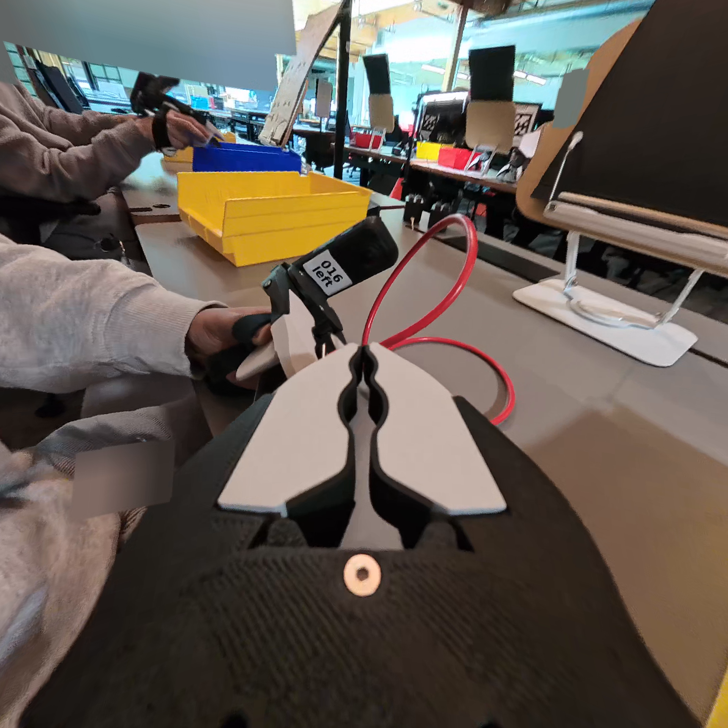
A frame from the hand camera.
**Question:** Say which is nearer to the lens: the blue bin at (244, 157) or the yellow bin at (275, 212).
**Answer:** the yellow bin

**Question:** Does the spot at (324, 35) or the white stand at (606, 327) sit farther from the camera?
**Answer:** the spot at (324, 35)

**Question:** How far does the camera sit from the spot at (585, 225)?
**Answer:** 38.4 centimeters

